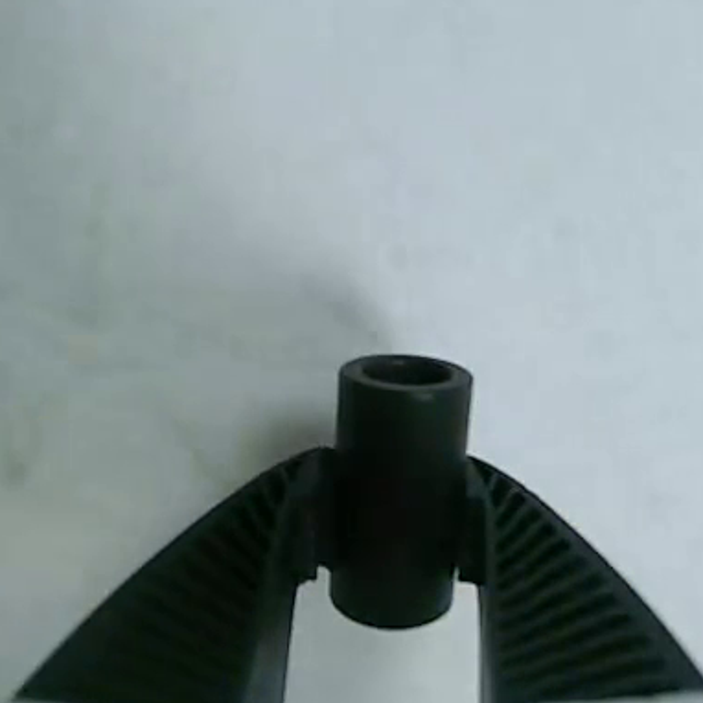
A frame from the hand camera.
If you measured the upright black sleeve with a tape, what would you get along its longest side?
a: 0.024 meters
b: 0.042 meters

b

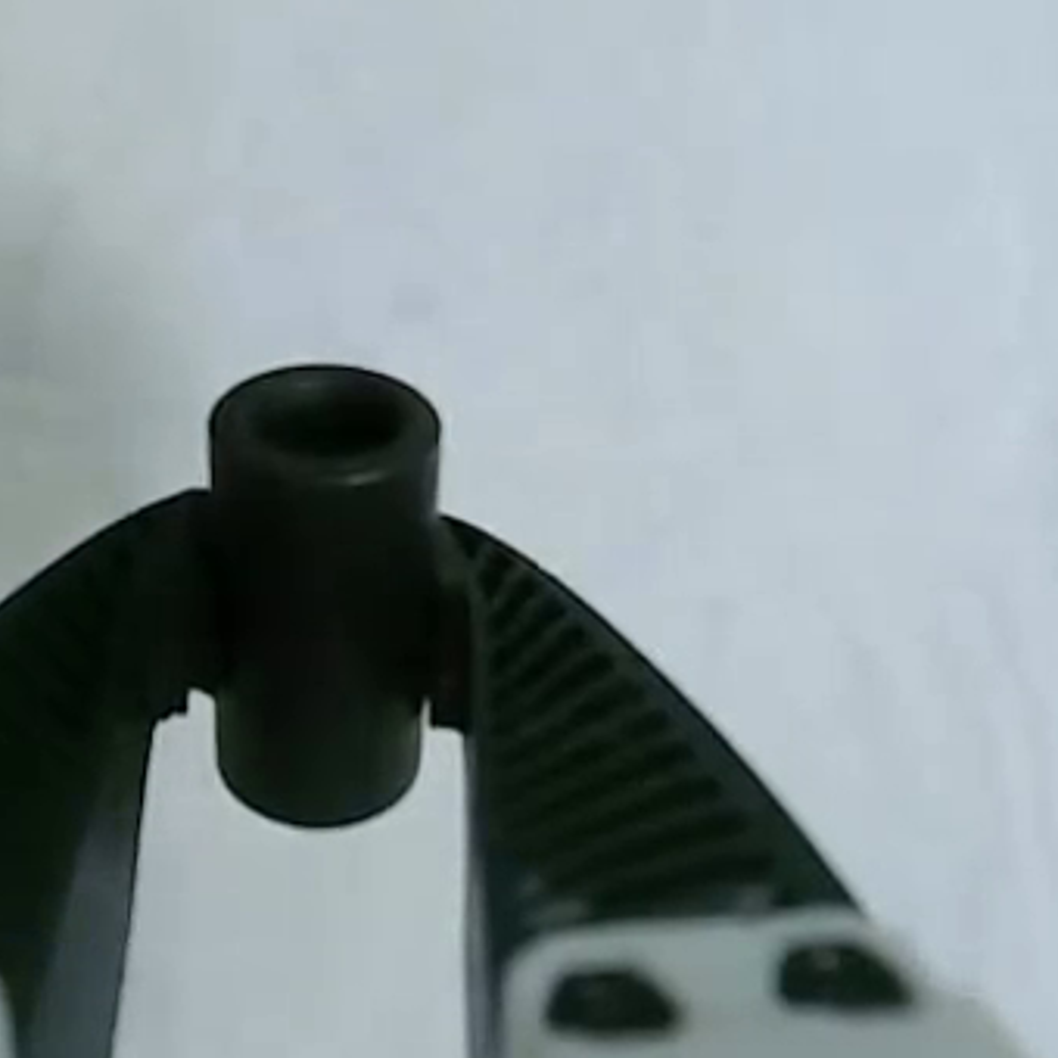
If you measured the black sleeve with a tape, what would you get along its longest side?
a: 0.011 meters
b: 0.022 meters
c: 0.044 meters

c

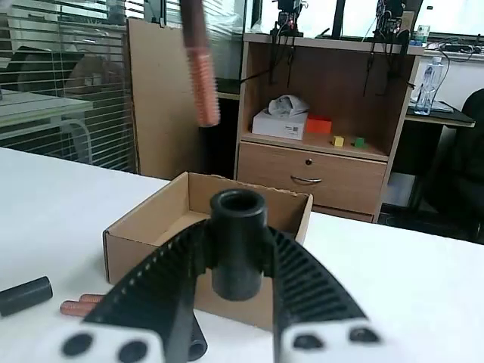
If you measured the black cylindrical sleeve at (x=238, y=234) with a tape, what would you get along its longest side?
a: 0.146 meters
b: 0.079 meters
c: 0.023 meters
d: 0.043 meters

d

